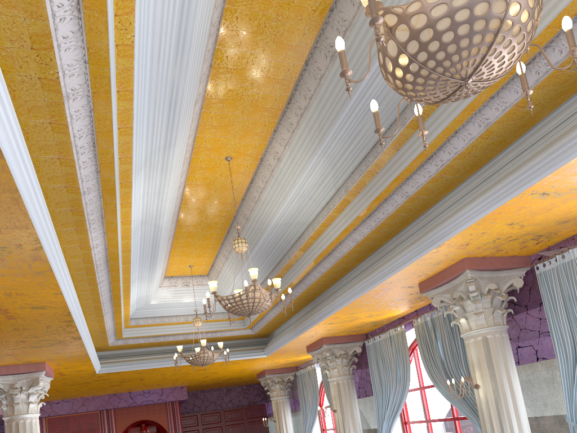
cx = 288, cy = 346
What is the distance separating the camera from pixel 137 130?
4.37 meters

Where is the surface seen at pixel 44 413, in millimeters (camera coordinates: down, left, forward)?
(2035, 7381, 14616)

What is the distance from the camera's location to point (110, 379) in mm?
12005

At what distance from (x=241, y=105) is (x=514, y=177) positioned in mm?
2883

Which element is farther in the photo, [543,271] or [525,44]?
[543,271]

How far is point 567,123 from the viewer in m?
3.92

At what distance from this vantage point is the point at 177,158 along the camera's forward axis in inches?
209

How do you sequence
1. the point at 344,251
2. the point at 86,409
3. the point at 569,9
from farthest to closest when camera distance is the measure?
the point at 86,409, the point at 344,251, the point at 569,9

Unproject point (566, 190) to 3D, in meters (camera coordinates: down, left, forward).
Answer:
(-1.42, -2.54, 4.42)

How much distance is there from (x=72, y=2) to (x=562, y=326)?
5.84 metres

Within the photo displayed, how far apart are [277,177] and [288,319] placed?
16.0 ft

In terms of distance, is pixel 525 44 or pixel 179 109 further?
pixel 179 109

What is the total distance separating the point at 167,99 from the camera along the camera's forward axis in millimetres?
4219

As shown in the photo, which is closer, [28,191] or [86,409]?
[28,191]

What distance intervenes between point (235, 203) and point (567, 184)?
15.0ft

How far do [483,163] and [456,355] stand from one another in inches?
145

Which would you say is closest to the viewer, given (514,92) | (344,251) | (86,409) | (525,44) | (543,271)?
(525,44)

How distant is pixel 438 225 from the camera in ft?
17.4

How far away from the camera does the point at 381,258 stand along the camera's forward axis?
6.91 meters

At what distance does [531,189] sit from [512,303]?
9.31 feet

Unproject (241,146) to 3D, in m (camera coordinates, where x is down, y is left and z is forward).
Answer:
(-2.45, 0.58, 5.94)

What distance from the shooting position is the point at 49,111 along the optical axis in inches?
127

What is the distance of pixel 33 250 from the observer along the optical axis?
13.1ft
